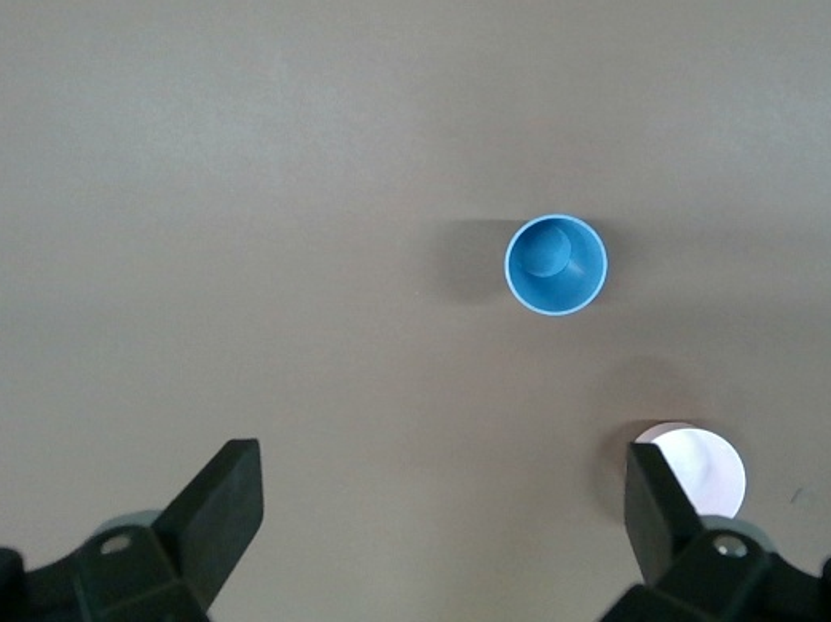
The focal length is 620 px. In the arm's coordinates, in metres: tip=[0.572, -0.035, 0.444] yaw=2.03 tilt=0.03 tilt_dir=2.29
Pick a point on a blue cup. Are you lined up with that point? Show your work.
Blue cup: pixel (557, 259)
Spot straight below the gripper: (458, 273)
Offset right in the picture ≈ 0.096 m
Offset up in the picture ≈ 0.013 m
Picture right, in the arm's axes = (cos(yaw), sin(yaw)) = (cos(2.03), sin(2.03)) = (-0.443, 0.896)
Picture up, in the arm's axes = (-sin(yaw), cos(yaw)) = (-0.896, -0.443)
Move = offset right × picture right + offset up × picture up = 0.096 × (-0.443, 0.896) + 0.013 × (-0.896, -0.443) = (-0.054, 0.080) m
New position = tip + move = (0.572, -0.035) + (-0.054, 0.080) = (0.518, 0.045) m
Length of the move = √((-0.054)² + 0.080²) = 0.097 m
Lined up (within 0.02 m)? 0.097 ≥ 0.02, so no
